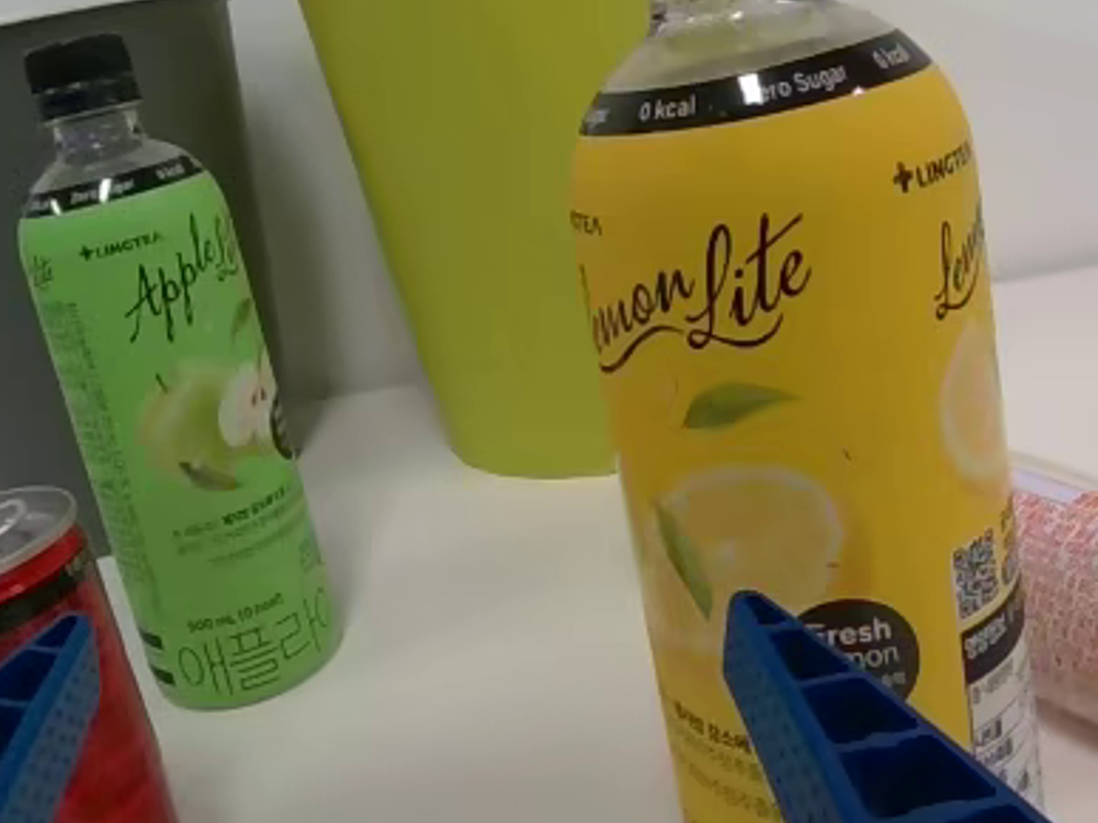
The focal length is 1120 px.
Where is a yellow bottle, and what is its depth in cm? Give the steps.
Pixel: (798, 367)
Edges: (617, 452), (999, 381)
Apparent span = √((999 - 617)² + (452 - 381)²) = 389 px
Physical span ≈ 5.9 cm
Distance = focal length · physical span / apparent span = 1120 · 5.9 / 389 = 17.0 cm
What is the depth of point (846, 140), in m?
0.152
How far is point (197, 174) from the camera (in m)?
0.328
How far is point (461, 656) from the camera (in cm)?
34.8
